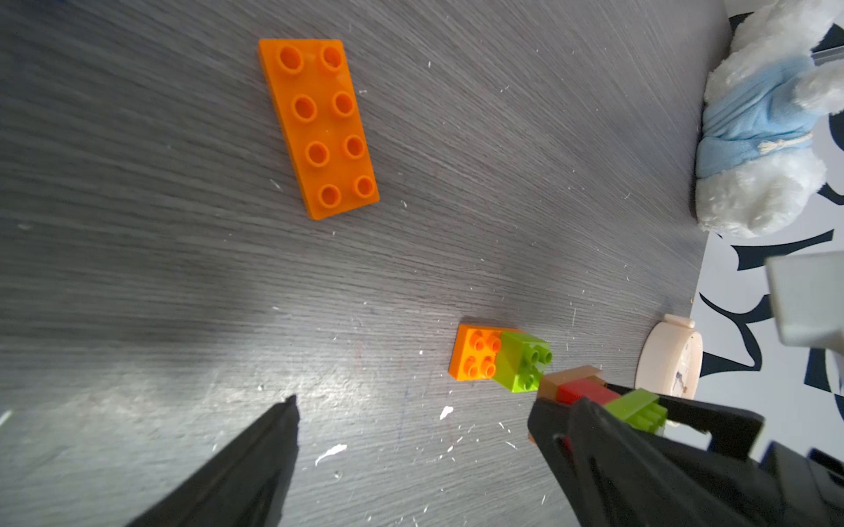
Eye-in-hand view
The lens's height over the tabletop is 13.8 cm.
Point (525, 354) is 3.0 cm above the tabletop.
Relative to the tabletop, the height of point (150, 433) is 0.0 cm.
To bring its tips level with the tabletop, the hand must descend 6.9 cm.
